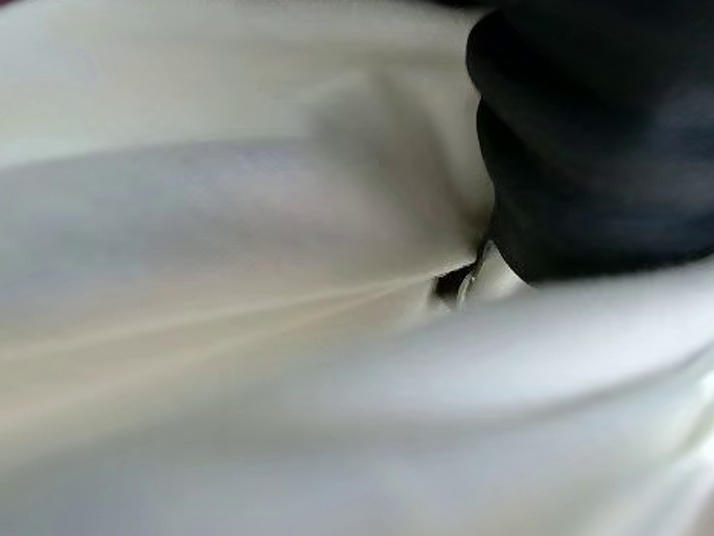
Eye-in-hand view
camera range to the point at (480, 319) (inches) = 3
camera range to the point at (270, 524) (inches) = 3
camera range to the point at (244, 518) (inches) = 3
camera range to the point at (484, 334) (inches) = 3
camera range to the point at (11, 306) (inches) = 3
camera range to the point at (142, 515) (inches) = 3
